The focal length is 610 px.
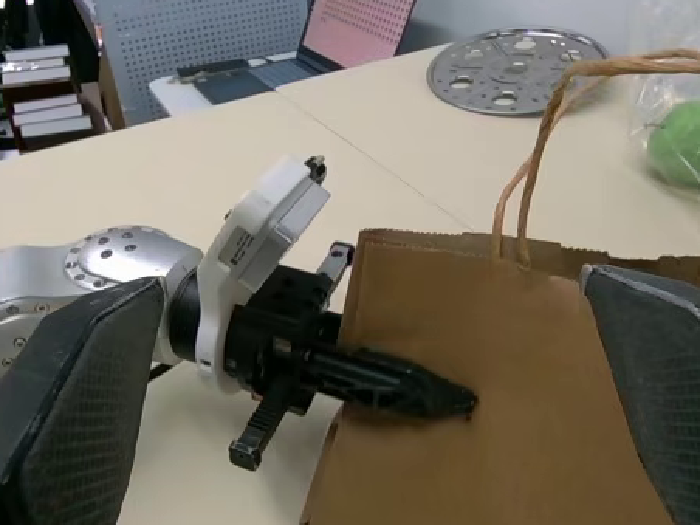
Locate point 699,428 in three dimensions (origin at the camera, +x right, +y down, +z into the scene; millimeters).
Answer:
(42, 20, 76)

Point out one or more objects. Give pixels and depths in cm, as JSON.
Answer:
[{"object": "laptop", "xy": [356, 10], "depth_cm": 108.4}]

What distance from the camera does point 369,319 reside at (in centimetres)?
27.2

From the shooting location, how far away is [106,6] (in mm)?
1140

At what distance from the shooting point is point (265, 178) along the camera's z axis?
23.5 centimetres

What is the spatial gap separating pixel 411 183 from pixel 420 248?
1.071 ft

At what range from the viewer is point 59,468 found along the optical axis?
0.064 meters

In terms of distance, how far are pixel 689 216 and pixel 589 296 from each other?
47.2 centimetres

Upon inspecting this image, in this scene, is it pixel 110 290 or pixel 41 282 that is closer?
pixel 110 290

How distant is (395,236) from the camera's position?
264 mm

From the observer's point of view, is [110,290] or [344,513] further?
[344,513]

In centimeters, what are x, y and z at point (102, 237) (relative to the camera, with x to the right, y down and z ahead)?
(-12.0, -1.2, 29.0)

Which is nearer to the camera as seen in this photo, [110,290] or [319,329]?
[110,290]

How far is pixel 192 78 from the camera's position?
1.129 metres

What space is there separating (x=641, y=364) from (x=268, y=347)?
0.195 m

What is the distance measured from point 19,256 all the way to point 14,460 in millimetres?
250

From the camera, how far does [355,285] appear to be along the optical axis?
0.885ft

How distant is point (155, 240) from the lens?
29.5 cm
